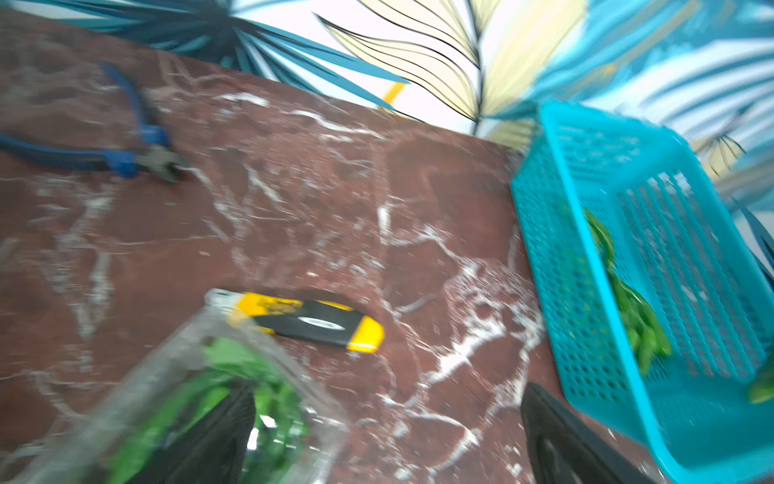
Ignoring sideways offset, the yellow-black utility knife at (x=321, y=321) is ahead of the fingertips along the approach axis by 12.6 cm.
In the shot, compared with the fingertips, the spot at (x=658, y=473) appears lower.
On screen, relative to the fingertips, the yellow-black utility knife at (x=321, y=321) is higher.
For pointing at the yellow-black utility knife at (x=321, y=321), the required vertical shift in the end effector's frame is down.
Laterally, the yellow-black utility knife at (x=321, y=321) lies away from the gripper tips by 5.9 cm left.
